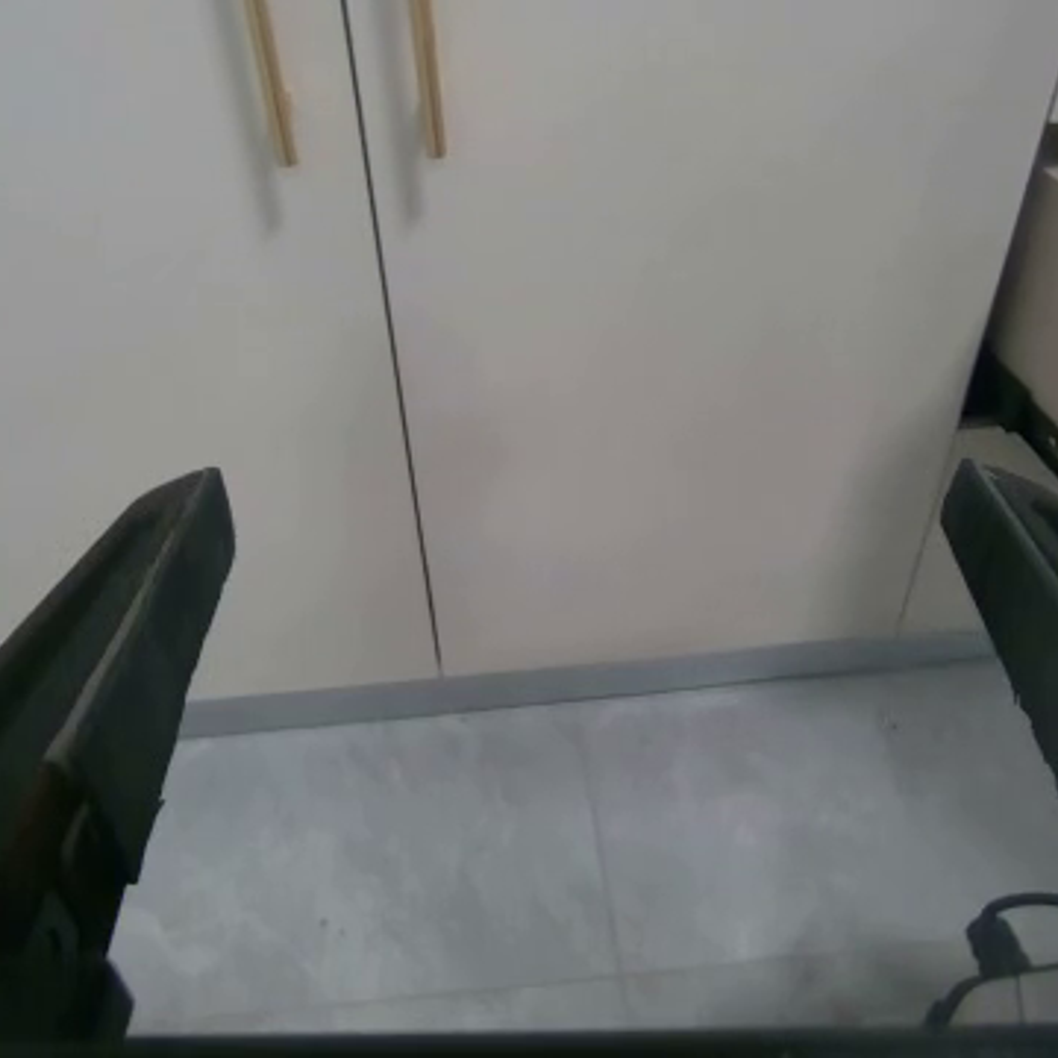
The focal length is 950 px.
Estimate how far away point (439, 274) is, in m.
0.611
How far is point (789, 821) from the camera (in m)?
0.861
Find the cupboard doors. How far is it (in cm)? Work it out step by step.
Position in the image: (703, 295)
Opposite edges: (401, 336), (977, 336)
Apparent span = 977 - 401 = 576 px
True span ≈ 41.0 cm
Depth = focal length · true span / apparent span = 950 · 41.0 / 576 = 67.6 cm
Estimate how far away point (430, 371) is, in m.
0.657
